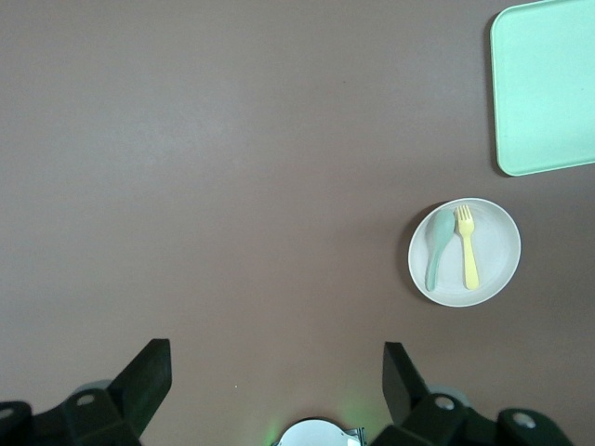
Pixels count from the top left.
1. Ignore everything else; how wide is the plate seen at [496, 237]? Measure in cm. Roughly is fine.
That'd be about 20 cm.
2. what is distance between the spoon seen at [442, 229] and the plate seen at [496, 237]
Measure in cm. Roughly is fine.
About 11 cm apart.
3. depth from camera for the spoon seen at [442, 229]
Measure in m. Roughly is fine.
Roughly 0.62 m from the viewpoint.
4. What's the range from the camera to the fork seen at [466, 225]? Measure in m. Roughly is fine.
Maybe 0.62 m.
